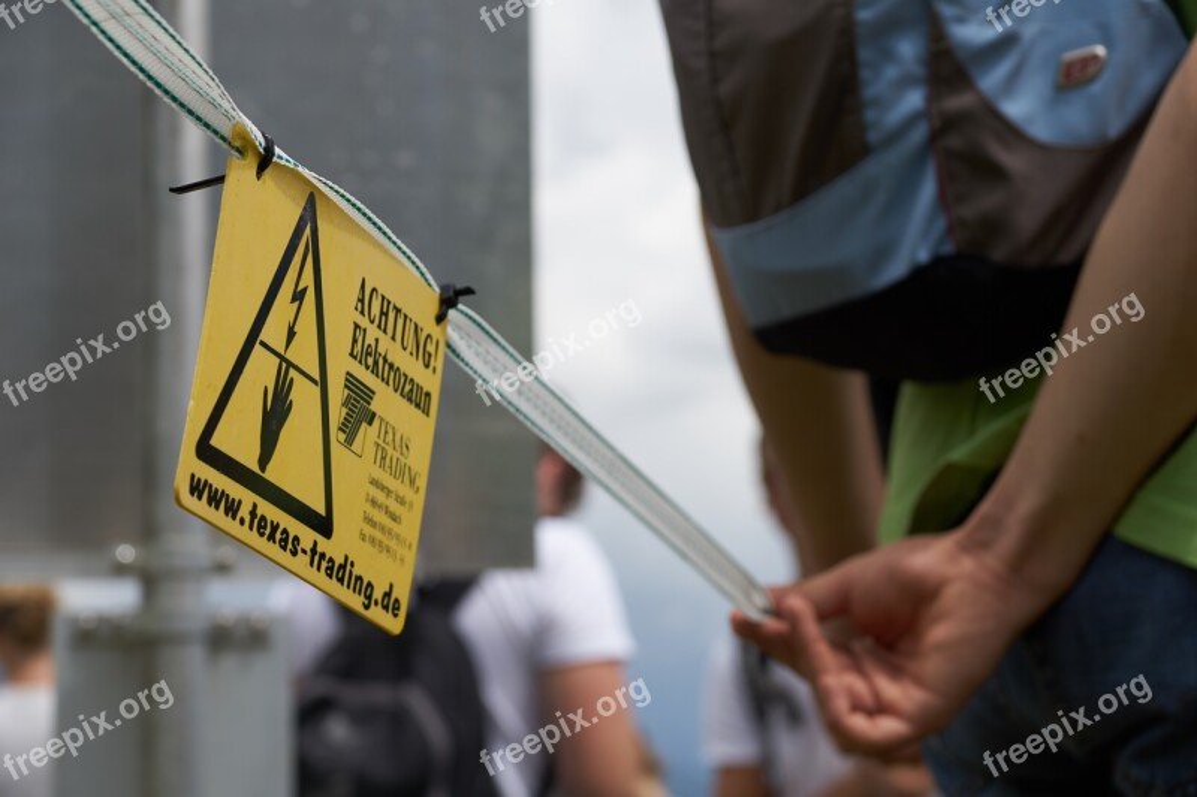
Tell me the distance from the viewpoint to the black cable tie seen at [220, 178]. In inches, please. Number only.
44.4
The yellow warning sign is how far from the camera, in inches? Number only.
45.8
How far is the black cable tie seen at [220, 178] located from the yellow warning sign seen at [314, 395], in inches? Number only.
4.2
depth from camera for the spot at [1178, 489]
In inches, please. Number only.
52.5
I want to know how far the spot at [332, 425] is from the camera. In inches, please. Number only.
46.2
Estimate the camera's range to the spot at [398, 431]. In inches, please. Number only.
48.2
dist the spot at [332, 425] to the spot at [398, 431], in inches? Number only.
2.2
